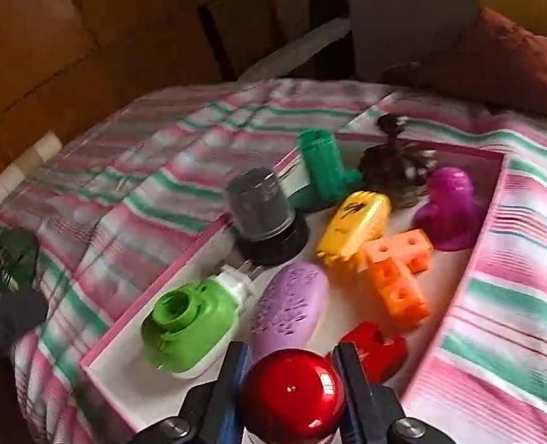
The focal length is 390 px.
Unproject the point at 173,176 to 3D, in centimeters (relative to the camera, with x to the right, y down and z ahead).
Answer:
(-12.6, -5.9, 48.2)

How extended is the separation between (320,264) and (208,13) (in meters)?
1.22

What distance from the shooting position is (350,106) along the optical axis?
478mm

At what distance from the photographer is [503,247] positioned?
0.763 feet

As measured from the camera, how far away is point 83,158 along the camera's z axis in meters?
0.72

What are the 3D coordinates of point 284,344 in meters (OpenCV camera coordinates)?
(0.005, 0.066, 0.203)

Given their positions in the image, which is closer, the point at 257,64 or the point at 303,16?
the point at 257,64

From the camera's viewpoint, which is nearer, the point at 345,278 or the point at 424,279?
the point at 424,279

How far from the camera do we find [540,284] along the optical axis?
202mm

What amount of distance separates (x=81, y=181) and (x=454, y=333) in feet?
1.98

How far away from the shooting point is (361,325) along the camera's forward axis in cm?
20.8

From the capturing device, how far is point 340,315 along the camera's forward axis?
0.24 metres

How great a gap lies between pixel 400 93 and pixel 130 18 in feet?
3.05

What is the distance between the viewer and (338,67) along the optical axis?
1.12 m

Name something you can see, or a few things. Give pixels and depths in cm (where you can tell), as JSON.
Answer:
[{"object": "lilac oval soap", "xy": [290, 306], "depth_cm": 21.8}, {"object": "dark capped jar", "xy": [263, 211], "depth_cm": 27.6}, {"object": "red round-capped bottle", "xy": [293, 393], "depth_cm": 9.0}, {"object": "pink-edged tray", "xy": [480, 211]}]

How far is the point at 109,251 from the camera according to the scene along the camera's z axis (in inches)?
15.59

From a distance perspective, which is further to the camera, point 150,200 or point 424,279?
point 150,200

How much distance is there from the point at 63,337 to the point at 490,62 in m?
0.50
